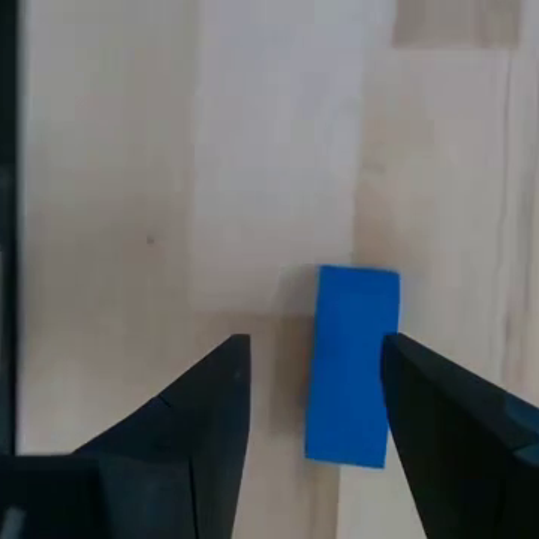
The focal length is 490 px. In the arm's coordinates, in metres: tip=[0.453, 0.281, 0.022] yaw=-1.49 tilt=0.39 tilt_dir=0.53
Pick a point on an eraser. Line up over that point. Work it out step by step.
Eraser: at (352, 364)
Where the gripper would land: (327, 341)
Error right in the image ≈ 0.007 m
Error up in the image ≈ -0.006 m
Image right, in the arm's axes = (cos(yaw), sin(yaw)) = (cos(-1.49), sin(-1.49)) = (0.081, -0.997)
Image up, in the arm's axes = (-sin(yaw), cos(yaw)) = (0.997, 0.081)
Move = error right · image right + error up · image up = 0.007 · (0.081, -0.997) + (-0.006) · (0.997, 0.081) = (-0.005, -0.007) m
Target = tip + move = (0.453, 0.281) + (-0.005, -0.007) = (0.448, 0.274) m
Distance to move = √((-0.005)² + (-0.007)²) = 0.009 m
Already lined up (within 0.02 m)? 0.009 < 0.02, so yes
